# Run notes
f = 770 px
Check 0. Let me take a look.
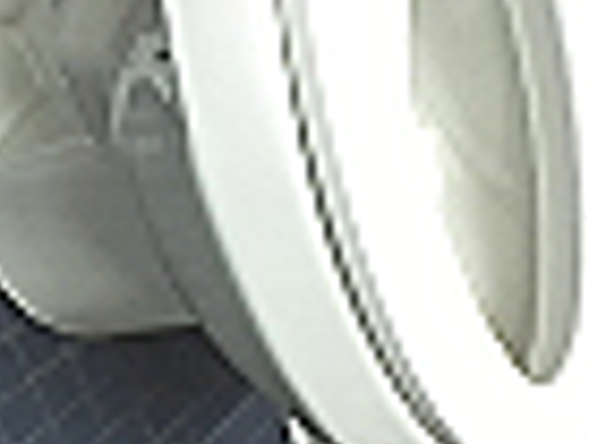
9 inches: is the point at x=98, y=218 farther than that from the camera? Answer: Yep.
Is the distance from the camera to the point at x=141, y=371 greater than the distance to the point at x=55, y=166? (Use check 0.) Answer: Yep.
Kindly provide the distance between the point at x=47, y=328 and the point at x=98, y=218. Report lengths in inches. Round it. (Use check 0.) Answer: Just about 8 inches.
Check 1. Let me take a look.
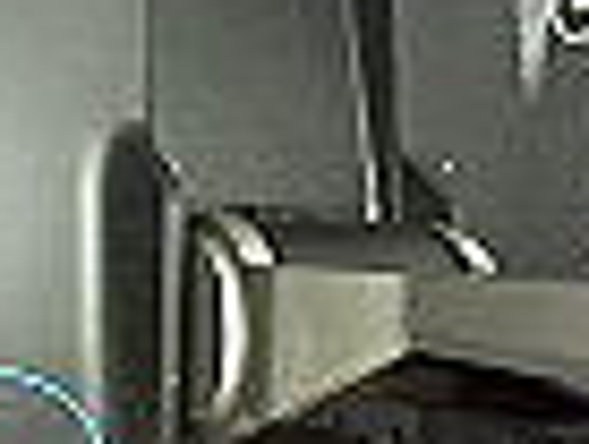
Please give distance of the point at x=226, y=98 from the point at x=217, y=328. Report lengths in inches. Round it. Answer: Roughly 8 inches.
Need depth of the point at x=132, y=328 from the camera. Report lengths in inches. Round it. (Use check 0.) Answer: Around 27 inches.
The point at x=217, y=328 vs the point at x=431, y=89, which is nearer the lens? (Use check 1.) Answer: The point at x=217, y=328 is nearer the lens.
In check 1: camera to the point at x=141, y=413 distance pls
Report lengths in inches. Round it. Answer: Its depth is about 16 inches.
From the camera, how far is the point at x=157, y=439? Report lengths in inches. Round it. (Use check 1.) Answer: 16 inches.
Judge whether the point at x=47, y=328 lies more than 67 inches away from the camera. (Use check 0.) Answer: Nope.
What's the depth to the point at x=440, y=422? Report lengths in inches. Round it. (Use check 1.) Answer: The depth is 12 inches.
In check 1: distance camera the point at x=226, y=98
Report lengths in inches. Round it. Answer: 21 inches.
